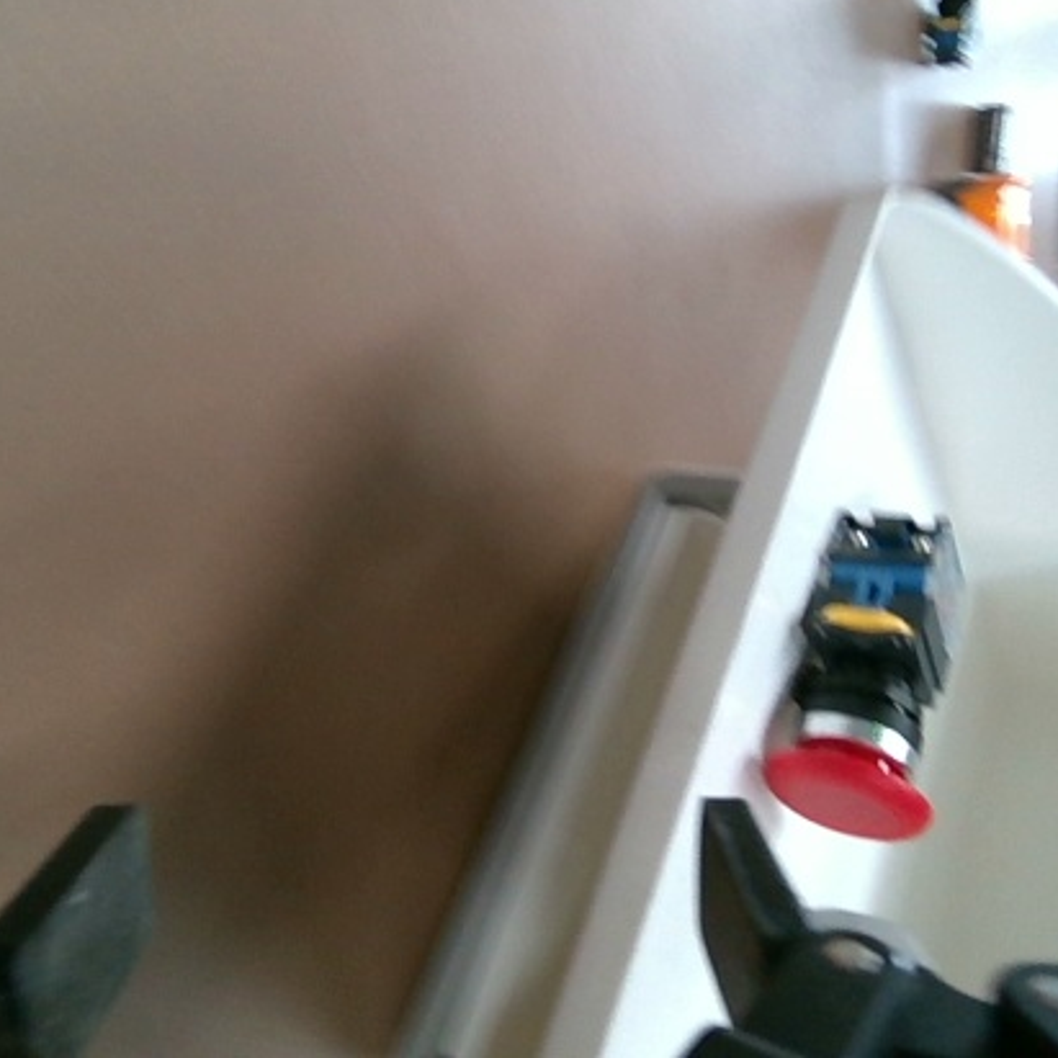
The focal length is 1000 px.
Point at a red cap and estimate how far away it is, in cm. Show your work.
Position in the image: (845, 786)
Opposite edges: (768, 759), (932, 814)
Size in the image = sqrt((932 - 768)**2 + (814 - 759)**2) = 173 px
Real size ~ 4.0 cm
Distance from the camera = focal length * real size / size in the image = 1000 * 4.0 / 173 = 23.1 cm
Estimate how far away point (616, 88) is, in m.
0.431
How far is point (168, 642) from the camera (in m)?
0.280
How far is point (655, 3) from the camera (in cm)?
44.8
